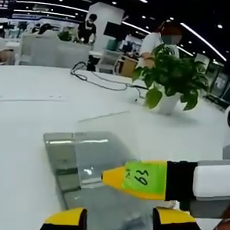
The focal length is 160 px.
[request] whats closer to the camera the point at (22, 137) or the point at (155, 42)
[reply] The closer one is the point at (22, 137).
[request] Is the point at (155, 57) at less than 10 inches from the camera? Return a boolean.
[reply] false
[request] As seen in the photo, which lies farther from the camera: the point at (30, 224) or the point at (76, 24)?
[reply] The point at (76, 24), it's more distant.
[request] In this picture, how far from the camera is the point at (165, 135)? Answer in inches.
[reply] 21.5 inches, roughly.
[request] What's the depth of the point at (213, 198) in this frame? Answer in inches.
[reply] Approximately 2.9 inches.
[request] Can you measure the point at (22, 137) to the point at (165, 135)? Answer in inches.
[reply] About 17.7 inches apart.
